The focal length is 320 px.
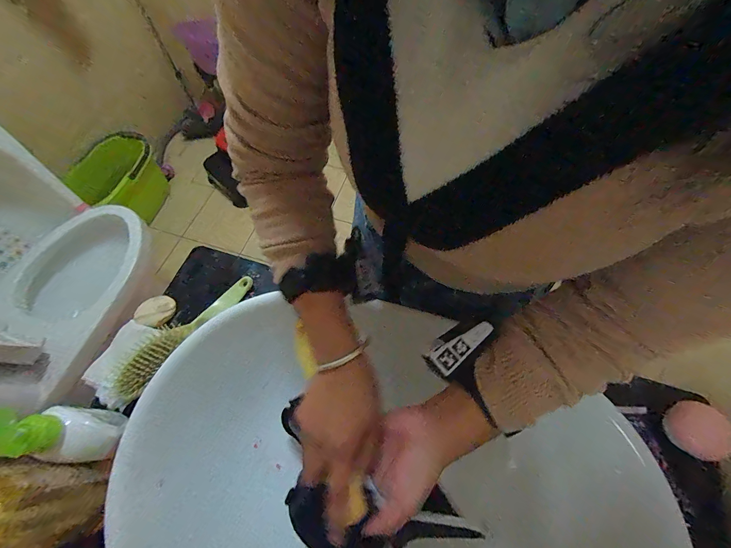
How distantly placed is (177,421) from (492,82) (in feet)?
1.54

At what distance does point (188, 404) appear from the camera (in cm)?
40.3

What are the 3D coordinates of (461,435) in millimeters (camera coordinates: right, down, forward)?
(84, 142, 277)

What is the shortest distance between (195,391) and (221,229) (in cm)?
126.0

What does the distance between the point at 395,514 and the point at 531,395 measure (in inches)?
5.85

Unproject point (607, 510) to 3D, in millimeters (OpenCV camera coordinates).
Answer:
(271, 265, 354)

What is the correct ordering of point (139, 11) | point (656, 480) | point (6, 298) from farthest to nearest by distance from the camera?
point (139, 11) > point (6, 298) > point (656, 480)

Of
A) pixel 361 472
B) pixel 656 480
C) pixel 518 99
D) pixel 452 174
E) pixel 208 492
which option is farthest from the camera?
pixel 208 492

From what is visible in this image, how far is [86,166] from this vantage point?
4.477 feet

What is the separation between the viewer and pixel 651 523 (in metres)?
0.33

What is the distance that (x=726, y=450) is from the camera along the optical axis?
1.242 ft

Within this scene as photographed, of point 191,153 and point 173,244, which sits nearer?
point 173,244

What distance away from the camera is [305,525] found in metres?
0.32

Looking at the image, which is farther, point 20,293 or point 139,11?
point 139,11

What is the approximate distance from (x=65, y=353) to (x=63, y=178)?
87.3 centimetres

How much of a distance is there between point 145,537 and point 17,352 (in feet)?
2.38

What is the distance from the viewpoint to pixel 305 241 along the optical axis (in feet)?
0.97

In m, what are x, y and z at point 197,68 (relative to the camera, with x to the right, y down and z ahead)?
(-0.781, -0.956, 1.473)

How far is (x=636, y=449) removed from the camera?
36.3cm

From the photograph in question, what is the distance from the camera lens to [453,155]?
16.7 centimetres

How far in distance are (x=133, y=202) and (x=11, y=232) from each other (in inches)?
16.51

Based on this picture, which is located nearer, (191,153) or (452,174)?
(452,174)

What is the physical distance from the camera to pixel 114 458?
1.151 ft
